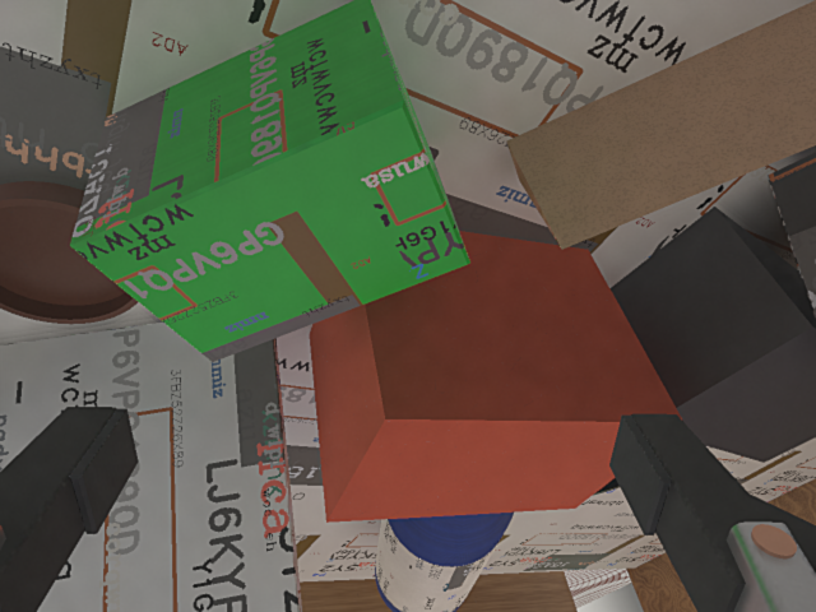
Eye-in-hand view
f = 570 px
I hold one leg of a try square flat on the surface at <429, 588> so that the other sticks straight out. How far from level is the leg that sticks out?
Approximately 70 deg.
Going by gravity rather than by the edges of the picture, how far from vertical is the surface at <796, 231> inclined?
Approximately 0 deg.
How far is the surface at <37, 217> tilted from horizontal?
Approximately 0 deg.
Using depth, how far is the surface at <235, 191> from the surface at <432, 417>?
Approximately 7 centimetres.
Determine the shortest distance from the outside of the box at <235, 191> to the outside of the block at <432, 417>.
Approximately 1 centimetre.
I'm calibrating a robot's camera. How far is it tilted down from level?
Approximately 39 deg.
